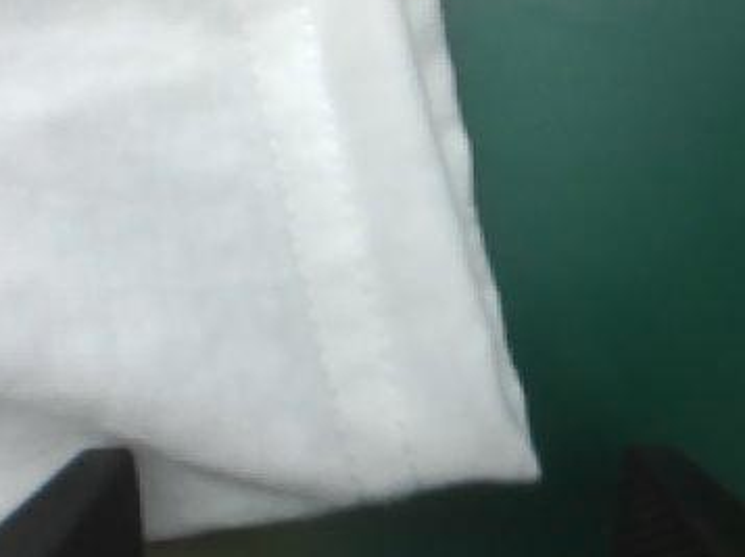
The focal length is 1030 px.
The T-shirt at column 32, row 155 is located 5.7 cm from the end effector's fingertips.
